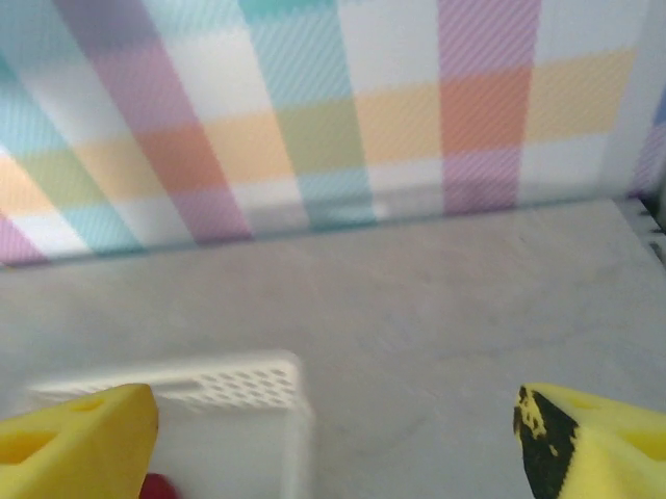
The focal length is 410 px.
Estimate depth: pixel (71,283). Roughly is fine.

576 mm.

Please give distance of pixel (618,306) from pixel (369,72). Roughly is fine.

326 mm.

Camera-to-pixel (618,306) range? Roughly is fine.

377 mm.

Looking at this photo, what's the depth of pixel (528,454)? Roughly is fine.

89 mm.

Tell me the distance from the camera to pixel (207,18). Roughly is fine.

383 mm.

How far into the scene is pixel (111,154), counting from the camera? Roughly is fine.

498 mm.

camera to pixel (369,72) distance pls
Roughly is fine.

408 mm.

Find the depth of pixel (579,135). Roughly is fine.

440 mm.

